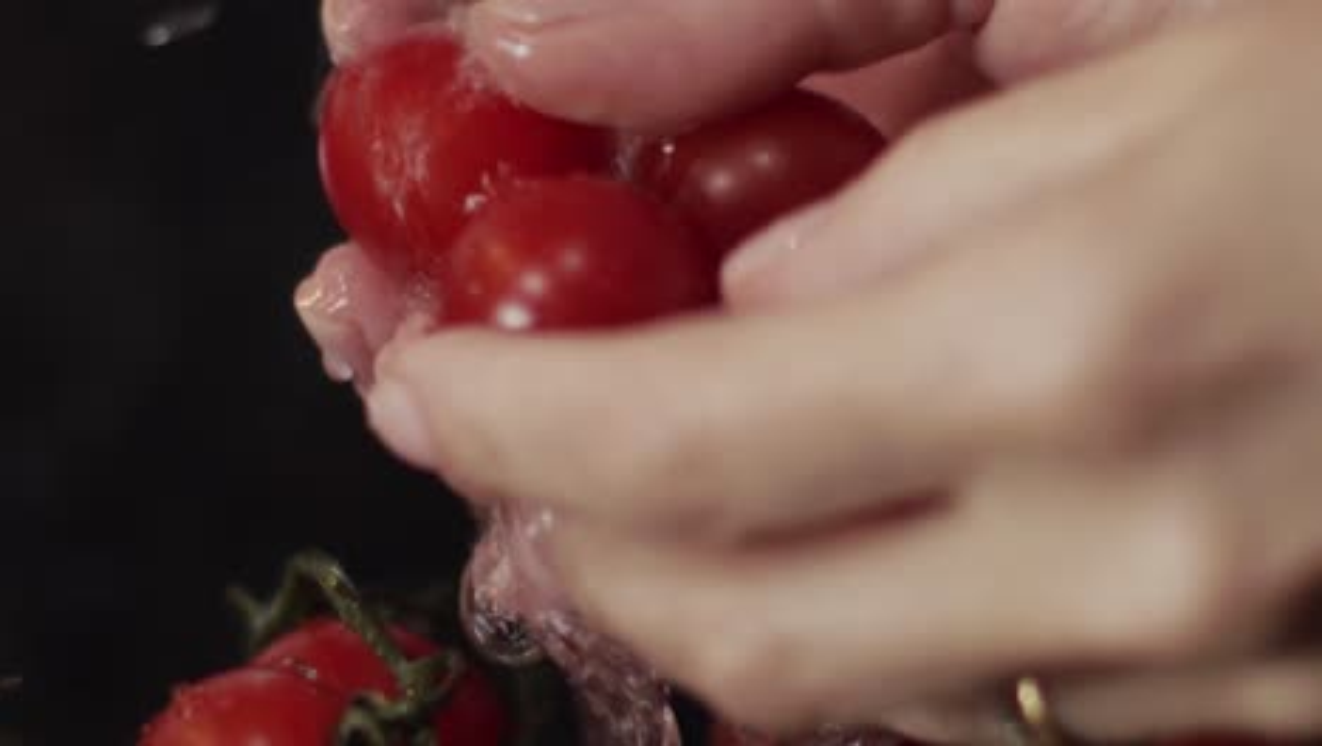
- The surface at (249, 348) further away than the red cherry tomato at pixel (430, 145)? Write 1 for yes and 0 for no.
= 1
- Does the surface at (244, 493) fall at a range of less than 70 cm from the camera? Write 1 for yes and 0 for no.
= 1
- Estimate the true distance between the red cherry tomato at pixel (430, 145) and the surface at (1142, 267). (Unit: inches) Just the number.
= 4.1
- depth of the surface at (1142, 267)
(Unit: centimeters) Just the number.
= 22.0
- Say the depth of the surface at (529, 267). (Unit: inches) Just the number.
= 10.7
